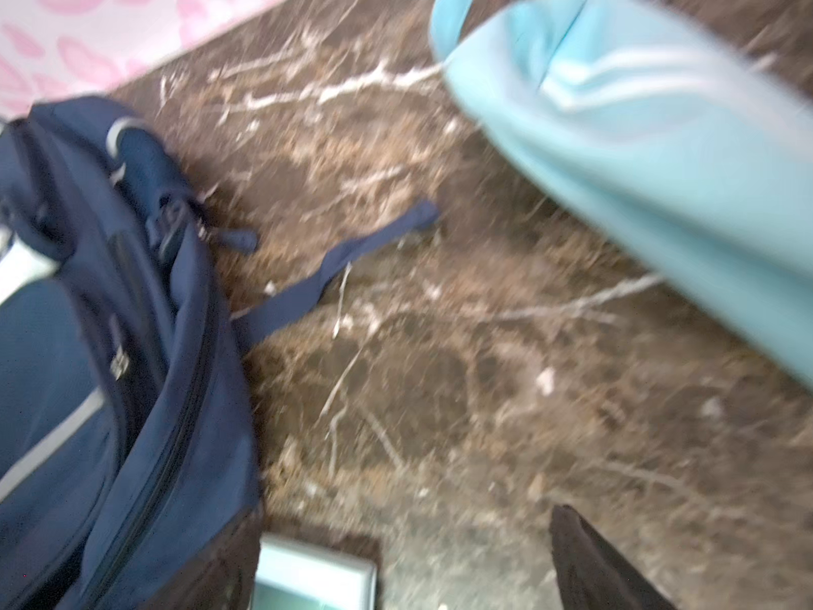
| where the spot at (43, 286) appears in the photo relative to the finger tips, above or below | Above. |
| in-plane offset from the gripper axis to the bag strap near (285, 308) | Left 8.0 centimeters; down 2.4 centimeters. |
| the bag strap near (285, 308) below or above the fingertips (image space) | Above. |
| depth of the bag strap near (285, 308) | 24.3 centimeters. |
